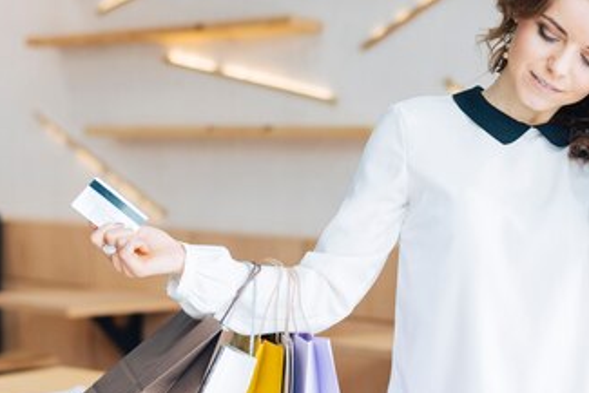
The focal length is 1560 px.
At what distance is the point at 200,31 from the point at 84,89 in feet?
3.02

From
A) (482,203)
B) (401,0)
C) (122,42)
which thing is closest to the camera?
(482,203)

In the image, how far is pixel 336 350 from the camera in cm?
511

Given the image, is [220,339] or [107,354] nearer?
[220,339]

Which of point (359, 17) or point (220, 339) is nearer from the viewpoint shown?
point (220, 339)

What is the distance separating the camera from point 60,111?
6.67 m

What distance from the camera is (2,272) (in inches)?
272

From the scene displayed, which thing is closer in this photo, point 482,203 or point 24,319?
point 482,203

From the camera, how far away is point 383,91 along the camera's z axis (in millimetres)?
5290

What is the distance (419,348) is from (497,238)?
0.48 ft

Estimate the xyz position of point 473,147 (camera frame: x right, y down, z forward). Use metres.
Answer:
(0.20, -0.05, 1.72)

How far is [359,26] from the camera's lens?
212 inches

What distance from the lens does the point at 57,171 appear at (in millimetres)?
6676

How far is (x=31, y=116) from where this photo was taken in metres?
6.80

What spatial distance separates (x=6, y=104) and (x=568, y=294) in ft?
18.1

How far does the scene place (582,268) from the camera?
66.3 inches

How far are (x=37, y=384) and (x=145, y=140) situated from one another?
2642 millimetres

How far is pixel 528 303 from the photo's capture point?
1.67 m

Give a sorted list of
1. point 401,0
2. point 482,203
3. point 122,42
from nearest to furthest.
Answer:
point 482,203, point 401,0, point 122,42

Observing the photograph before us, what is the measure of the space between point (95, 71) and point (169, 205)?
72 cm

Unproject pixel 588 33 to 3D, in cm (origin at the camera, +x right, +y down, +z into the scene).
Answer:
(31, -17, 166)

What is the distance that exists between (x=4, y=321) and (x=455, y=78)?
2.77m

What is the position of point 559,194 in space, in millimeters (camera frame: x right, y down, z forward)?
(290, -2, 1703)
